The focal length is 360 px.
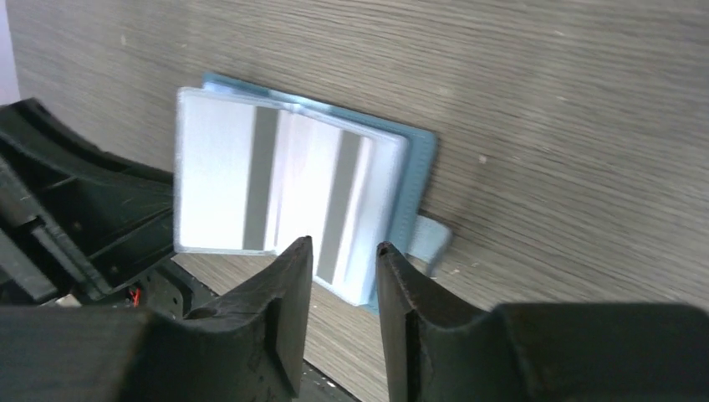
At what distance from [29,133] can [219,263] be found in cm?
14.7

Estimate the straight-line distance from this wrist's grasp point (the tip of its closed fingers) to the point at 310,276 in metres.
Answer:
0.021

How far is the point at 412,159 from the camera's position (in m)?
0.173

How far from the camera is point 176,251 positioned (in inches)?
8.24

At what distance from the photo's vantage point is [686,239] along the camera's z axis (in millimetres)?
127

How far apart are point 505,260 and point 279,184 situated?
12.5 cm

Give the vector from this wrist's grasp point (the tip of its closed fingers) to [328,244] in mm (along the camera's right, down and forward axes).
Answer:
(-9, 3, 51)

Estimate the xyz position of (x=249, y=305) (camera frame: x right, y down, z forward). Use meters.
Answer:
(-0.023, 0.022, 0.081)

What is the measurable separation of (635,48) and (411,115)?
0.084 metres

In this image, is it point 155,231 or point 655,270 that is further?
point 155,231

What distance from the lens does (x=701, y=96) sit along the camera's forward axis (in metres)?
0.116

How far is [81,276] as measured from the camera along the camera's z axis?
18.4cm

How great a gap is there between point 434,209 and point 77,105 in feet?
1.174

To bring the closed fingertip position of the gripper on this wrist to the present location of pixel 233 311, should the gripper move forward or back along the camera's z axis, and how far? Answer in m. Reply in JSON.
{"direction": "back", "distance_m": 0.074}

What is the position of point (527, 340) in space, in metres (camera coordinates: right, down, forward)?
(0.017, 0.013, 0.034)

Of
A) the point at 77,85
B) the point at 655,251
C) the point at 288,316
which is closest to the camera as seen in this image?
the point at 288,316

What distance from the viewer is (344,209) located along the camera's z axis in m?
0.190

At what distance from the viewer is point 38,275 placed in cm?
17.0

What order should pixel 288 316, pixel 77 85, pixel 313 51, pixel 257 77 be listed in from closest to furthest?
pixel 288 316 → pixel 313 51 → pixel 257 77 → pixel 77 85

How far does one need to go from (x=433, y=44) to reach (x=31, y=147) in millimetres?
185

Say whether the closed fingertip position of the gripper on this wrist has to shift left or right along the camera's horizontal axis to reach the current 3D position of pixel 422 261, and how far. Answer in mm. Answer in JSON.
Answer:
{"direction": "right", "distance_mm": 40}

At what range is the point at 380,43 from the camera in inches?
6.68

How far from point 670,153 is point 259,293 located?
14.3cm

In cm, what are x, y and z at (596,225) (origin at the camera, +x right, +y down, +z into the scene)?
(9.7, 0.8, 14.0)

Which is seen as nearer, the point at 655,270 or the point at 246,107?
the point at 655,270

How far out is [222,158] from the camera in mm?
195
